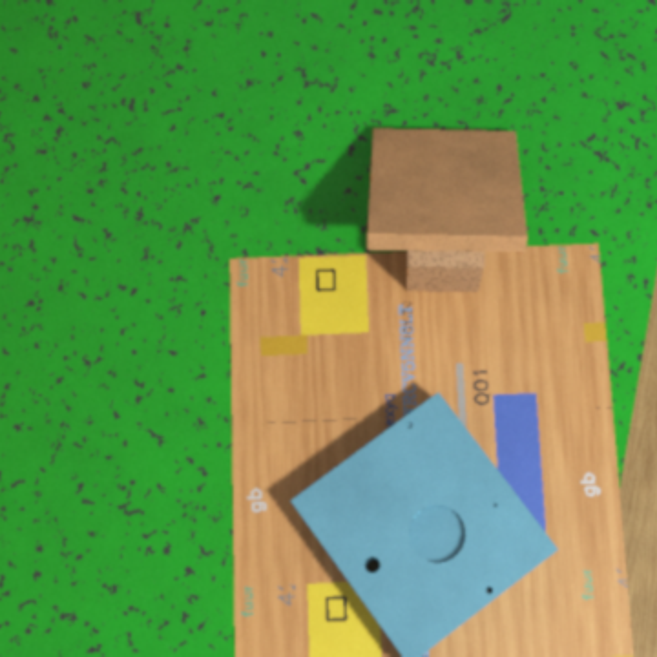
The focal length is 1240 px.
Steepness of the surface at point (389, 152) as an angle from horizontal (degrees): 36°
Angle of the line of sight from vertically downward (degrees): 14°
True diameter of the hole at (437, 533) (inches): 2 in
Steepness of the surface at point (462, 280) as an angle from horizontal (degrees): 90°
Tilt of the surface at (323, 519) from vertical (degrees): 90°
